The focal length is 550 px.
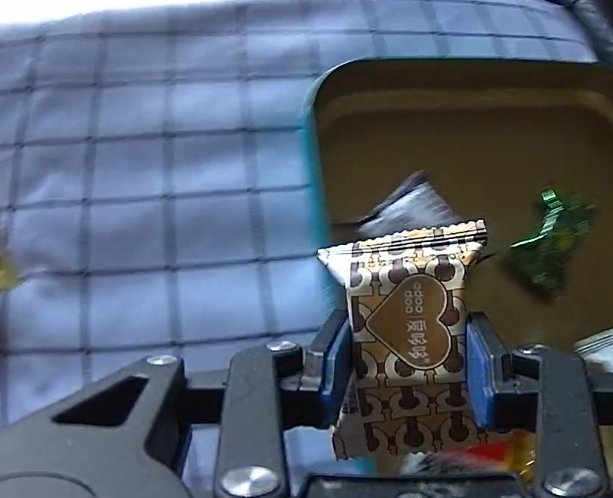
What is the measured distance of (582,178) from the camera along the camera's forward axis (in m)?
0.271

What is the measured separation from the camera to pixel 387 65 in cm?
26.0

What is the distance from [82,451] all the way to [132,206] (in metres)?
0.190

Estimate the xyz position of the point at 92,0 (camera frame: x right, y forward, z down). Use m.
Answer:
(-0.137, 0.294, -0.144)

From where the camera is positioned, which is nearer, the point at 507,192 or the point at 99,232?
the point at 99,232

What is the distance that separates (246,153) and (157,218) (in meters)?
0.054

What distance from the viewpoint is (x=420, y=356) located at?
128 mm

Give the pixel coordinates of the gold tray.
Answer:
(475, 119)

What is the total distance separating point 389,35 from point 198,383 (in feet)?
0.882

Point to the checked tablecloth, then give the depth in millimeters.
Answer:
[106,119], 265 millimeters

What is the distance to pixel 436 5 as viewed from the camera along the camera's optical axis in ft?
1.073

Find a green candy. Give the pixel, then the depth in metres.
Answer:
(552, 241), 0.237 metres

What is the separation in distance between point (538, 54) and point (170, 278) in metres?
0.260

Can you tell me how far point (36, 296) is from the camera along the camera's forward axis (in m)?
0.225

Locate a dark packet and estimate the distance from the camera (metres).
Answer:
[416,204], 0.233 metres

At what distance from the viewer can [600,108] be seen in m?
0.287

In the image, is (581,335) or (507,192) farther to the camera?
(507,192)

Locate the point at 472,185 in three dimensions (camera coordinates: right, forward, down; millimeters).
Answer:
(83, 266, -31)

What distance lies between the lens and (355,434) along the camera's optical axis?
0.434ft

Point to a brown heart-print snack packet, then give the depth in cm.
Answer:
[406, 319], 13.0 cm

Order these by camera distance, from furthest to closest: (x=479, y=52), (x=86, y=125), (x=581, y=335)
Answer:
(x=479, y=52), (x=86, y=125), (x=581, y=335)

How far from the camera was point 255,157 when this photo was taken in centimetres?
26.5
